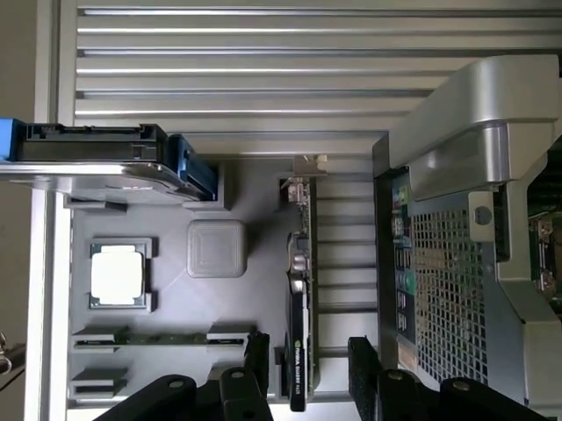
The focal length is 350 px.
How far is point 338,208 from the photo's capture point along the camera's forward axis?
1.046 feet

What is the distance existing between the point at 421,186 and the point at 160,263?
0.741 feet

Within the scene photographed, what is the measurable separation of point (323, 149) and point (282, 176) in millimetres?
68

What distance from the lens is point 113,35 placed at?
32.6 cm

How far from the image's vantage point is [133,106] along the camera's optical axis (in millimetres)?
323

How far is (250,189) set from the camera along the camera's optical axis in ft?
1.032

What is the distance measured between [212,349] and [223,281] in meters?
0.057

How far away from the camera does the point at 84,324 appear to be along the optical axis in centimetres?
30.3

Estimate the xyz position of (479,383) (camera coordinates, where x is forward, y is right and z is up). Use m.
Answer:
(0.094, 0.055, -0.047)

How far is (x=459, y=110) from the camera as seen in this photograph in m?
0.165

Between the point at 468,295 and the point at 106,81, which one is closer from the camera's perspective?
the point at 468,295

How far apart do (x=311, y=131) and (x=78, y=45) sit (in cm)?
23.6

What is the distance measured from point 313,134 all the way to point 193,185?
0.142 meters

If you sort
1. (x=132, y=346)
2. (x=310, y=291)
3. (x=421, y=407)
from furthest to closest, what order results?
(x=132, y=346), (x=310, y=291), (x=421, y=407)

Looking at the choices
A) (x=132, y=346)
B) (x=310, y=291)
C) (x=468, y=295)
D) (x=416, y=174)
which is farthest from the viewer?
(x=132, y=346)

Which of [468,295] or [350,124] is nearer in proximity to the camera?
[468,295]

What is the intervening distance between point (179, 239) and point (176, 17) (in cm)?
21.2

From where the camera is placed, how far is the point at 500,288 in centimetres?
15.9

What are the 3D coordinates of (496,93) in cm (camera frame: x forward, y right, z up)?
(15.3, 9.7, 5.4)

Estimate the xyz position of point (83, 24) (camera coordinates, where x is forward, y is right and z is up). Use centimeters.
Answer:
(32.6, -18.7, 18.2)

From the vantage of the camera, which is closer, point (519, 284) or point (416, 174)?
point (519, 284)

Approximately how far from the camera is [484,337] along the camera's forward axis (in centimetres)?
17.2

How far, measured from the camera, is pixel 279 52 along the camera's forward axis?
0.328 meters
